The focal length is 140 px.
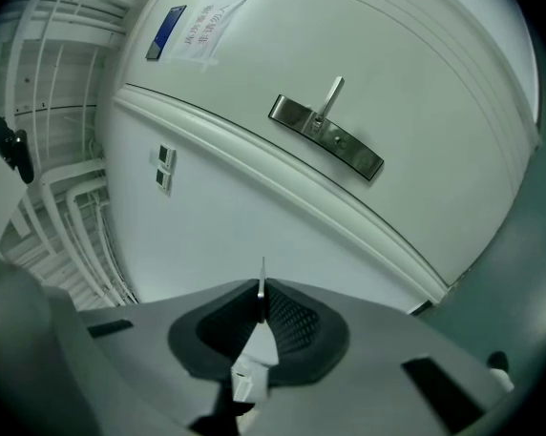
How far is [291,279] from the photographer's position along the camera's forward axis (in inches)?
22.59

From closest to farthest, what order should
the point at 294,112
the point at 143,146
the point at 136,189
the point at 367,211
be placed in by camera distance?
the point at 294,112, the point at 367,211, the point at 143,146, the point at 136,189

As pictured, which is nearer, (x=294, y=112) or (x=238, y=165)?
(x=294, y=112)

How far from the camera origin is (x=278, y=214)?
0.466m

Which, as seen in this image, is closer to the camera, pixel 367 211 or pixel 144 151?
pixel 367 211

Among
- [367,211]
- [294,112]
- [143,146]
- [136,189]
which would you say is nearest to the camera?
[294,112]

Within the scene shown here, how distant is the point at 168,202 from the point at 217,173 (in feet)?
1.096

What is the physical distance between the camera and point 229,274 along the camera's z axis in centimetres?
66.7

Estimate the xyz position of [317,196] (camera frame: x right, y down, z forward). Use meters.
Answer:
(0.127, -0.062, 0.399)

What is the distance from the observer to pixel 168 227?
653mm

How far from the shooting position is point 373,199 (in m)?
0.376

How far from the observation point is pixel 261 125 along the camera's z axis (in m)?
0.359

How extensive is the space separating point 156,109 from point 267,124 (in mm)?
477

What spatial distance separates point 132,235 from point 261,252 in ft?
3.644

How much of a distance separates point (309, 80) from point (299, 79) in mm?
28

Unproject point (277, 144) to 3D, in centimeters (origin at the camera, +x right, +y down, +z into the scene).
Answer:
(1.4, -20.6, 37.5)

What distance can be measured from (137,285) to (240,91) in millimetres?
2173

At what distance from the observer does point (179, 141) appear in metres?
0.433

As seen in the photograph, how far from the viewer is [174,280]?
90.5 centimetres

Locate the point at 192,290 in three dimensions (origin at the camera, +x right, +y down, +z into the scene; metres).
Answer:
(-0.562, 0.524, 0.881)

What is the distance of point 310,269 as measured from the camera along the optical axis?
1.733ft

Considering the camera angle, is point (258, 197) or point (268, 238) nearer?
point (258, 197)

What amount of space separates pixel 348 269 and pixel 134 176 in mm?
1130
